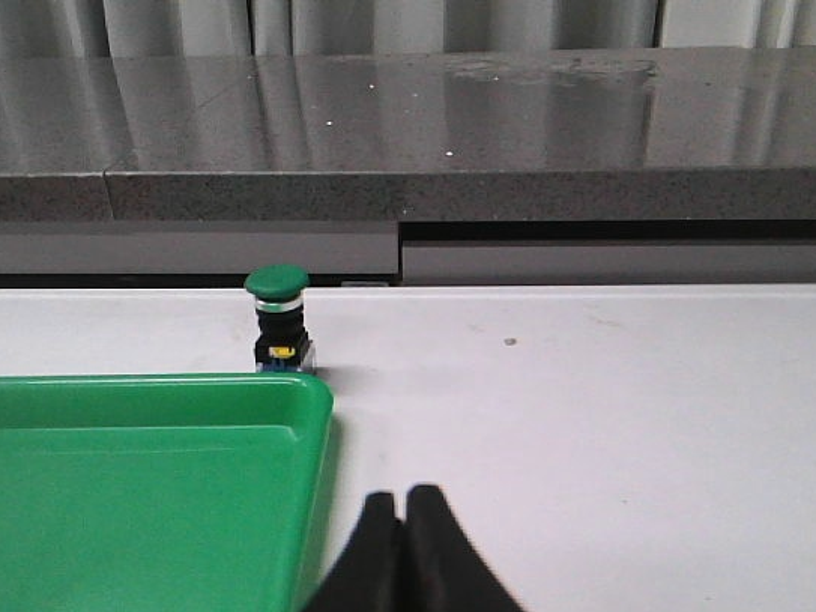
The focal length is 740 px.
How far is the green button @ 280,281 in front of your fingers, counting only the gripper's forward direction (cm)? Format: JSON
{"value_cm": 32}

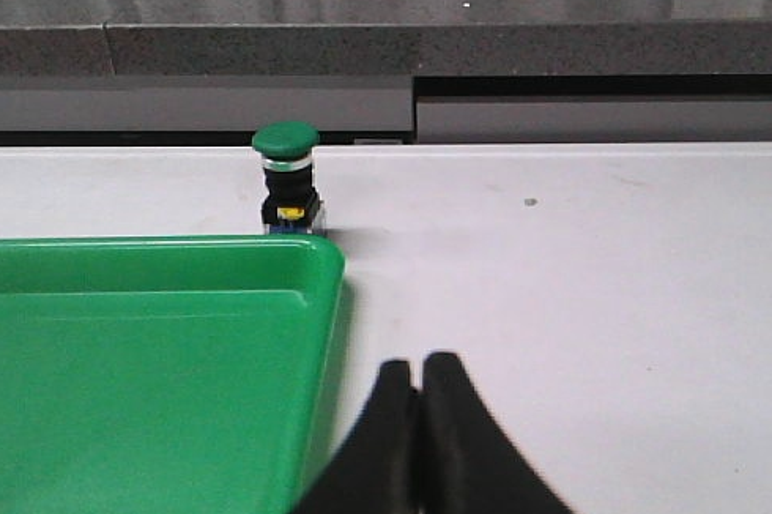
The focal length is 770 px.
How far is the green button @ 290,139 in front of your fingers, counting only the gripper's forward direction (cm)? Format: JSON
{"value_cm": 32}

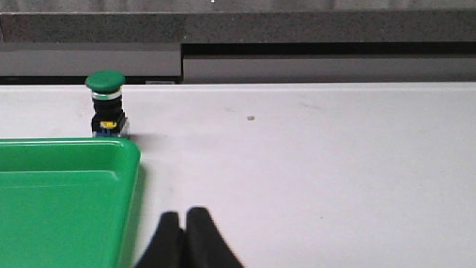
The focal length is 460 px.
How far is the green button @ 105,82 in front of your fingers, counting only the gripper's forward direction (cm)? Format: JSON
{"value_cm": 32}

